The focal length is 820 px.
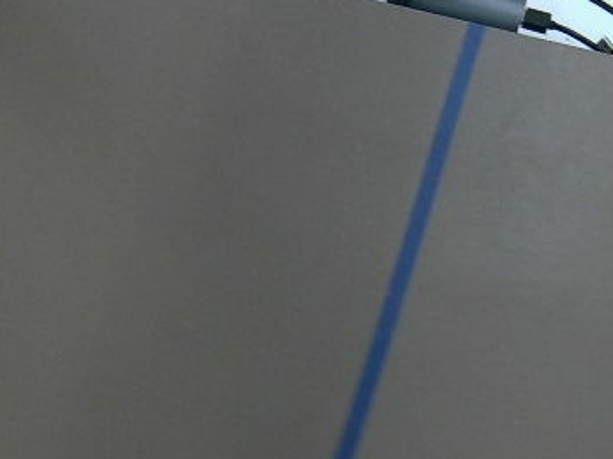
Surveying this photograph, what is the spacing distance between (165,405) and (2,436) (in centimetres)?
8.4

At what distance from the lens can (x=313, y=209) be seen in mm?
448

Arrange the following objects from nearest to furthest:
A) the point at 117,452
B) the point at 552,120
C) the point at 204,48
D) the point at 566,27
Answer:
1. the point at 117,452
2. the point at 552,120
3. the point at 204,48
4. the point at 566,27

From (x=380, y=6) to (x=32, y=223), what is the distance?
0.230m

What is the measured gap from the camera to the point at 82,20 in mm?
490

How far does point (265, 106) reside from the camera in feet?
1.533

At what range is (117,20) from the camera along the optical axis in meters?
0.488

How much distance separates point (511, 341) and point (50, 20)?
1.046ft

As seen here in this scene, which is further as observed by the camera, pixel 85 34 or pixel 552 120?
pixel 85 34

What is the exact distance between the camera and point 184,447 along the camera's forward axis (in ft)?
1.375

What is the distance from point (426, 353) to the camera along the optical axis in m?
0.422

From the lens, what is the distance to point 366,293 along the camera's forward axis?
1.422 ft

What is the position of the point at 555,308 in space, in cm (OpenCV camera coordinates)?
(13.2, 4.2, 42.2)

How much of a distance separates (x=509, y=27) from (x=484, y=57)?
0.080 m

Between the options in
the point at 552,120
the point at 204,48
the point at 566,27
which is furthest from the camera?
the point at 566,27

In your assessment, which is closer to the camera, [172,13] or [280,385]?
[280,385]

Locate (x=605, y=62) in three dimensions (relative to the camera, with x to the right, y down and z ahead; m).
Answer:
(0.170, -0.095, 0.458)

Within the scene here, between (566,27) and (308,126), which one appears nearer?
(308,126)

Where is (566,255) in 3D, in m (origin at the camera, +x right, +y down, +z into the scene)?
(0.140, 0.014, 0.430)

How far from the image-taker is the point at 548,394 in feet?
1.346

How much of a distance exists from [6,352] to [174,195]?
121mm

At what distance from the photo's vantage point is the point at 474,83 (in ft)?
1.512

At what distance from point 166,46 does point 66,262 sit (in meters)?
0.135
